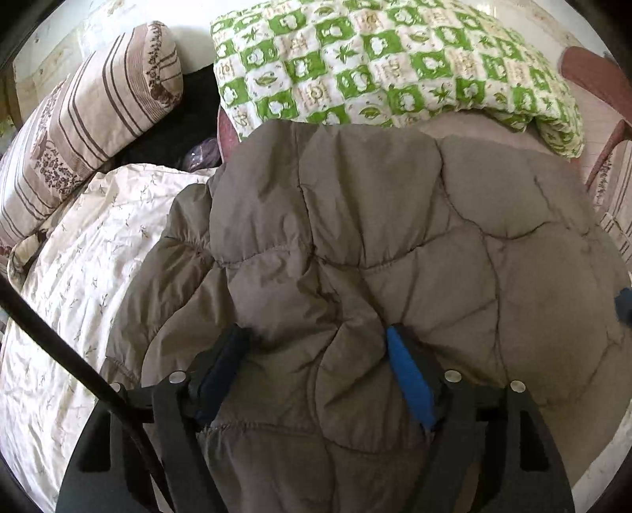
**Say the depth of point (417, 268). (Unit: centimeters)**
11.2

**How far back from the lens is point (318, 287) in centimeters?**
11.2

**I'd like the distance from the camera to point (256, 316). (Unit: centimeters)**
11.1

